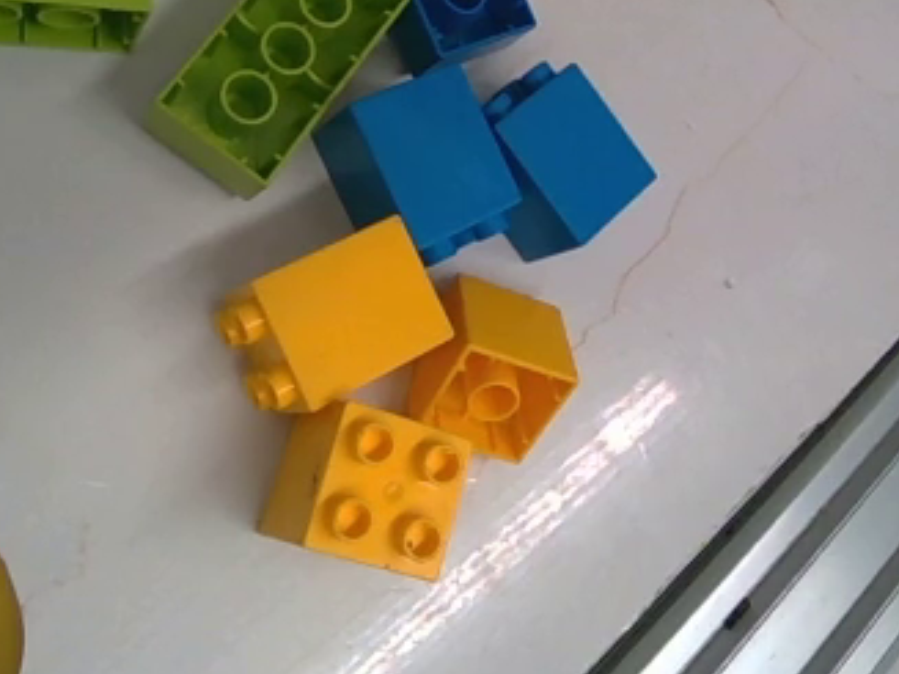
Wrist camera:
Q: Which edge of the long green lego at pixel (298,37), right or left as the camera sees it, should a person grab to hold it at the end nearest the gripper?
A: Right
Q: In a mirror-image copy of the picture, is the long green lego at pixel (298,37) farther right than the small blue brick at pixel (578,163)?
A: Yes
